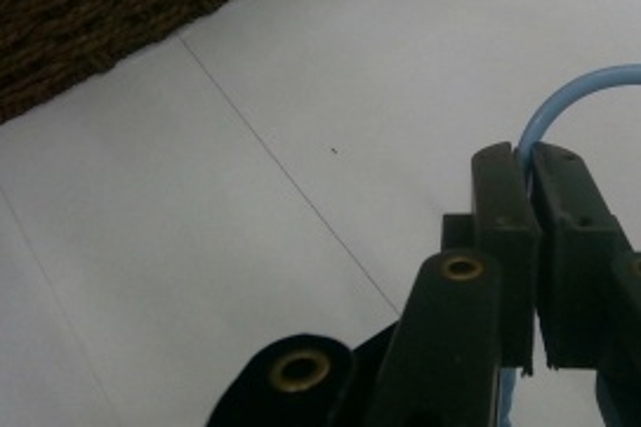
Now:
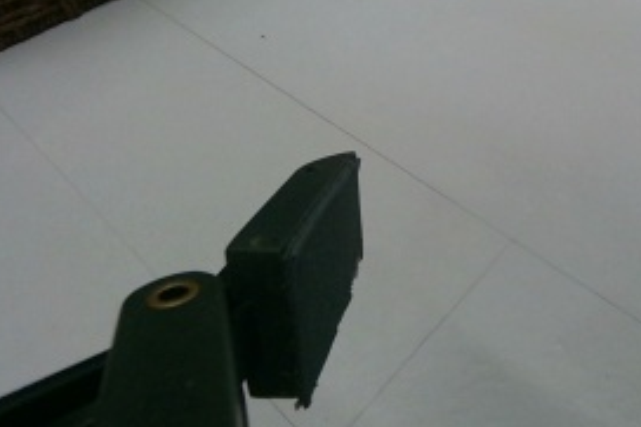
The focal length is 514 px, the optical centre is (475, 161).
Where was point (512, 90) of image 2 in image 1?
out of view
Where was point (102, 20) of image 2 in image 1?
[139, 79]
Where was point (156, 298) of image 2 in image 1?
on the gripper
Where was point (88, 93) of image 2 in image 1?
[119, 211]
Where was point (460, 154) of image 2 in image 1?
[574, 422]
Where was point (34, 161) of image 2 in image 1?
[54, 323]
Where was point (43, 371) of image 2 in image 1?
out of view
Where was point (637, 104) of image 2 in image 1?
out of view
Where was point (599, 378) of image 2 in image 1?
out of view
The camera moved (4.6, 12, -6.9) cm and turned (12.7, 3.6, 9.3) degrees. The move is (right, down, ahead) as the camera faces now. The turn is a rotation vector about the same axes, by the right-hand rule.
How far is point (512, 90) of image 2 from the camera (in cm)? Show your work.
Same point in image 1: out of view, so can't triangulate
Estimated depth ≈ 24.5 cm
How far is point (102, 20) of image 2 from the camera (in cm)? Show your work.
Same point in image 1: (139, 79)
Lens distortion: small
Without the rotation = (139, 79) rotated by (-12.7, -3.6, -9.3) degrees = (91, 253)
Parallax in y = 253 − 20 = 233 px
Pixels from centre = 253 − 161 = 92 px
Depth = (focal length × move down − pixels from centre × move ahead) ÷ parallax = (514 × 12 − 92 × (-6.9)) ÷ 233 = (6168 − (-634.8)) ÷ 233 = 6802.8 ÷ 233 = 29.2 cm
